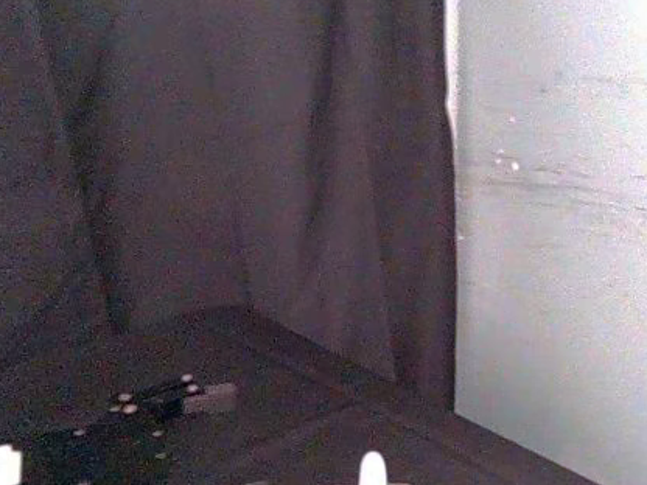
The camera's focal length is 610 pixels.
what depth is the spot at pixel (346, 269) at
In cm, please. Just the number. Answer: 91.3
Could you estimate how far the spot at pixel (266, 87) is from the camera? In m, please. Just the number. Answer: 0.803
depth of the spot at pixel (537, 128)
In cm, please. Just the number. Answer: 78.0
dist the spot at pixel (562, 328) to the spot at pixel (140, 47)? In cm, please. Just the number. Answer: 63.9
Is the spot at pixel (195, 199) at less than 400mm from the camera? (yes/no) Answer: no
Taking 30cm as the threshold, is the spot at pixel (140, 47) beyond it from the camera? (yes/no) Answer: yes
